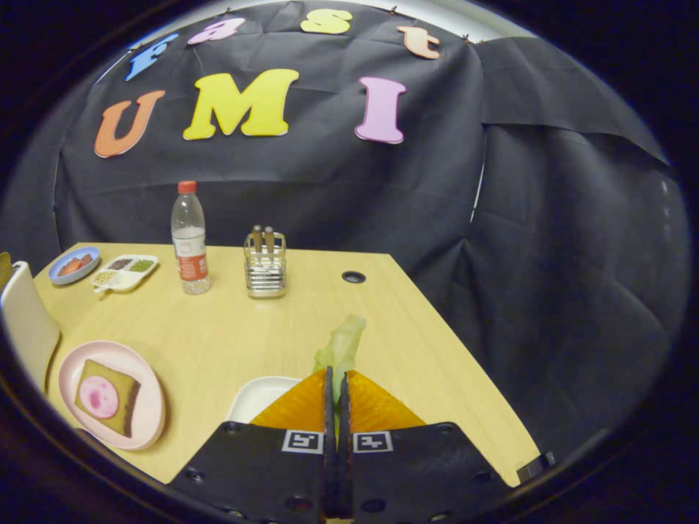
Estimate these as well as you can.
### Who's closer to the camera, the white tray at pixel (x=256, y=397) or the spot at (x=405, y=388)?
the white tray at pixel (x=256, y=397)

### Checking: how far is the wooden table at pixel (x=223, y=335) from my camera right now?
about 31 cm

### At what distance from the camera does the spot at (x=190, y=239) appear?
about 34 cm

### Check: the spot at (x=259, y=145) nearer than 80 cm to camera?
yes

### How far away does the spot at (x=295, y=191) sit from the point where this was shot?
about 71 cm

